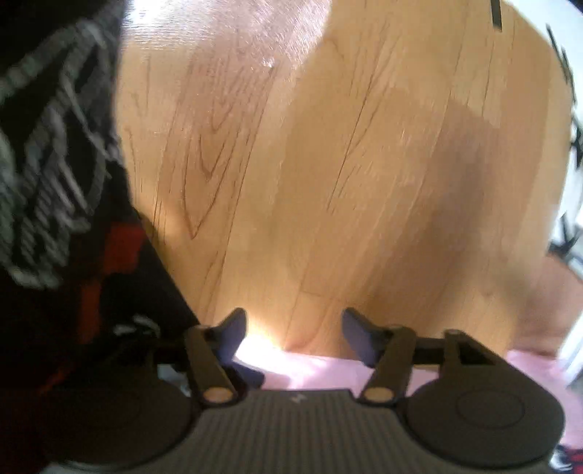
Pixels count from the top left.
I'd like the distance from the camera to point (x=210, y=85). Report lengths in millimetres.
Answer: Estimated at 220 mm.
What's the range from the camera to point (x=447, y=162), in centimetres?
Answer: Its depth is about 23.9 cm.
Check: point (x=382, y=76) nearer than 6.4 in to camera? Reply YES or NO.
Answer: NO
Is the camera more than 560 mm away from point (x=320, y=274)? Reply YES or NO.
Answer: NO
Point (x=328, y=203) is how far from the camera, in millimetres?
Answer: Roughly 252 mm from the viewpoint.
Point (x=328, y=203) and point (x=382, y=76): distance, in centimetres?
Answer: Straight line: 13.9 cm.
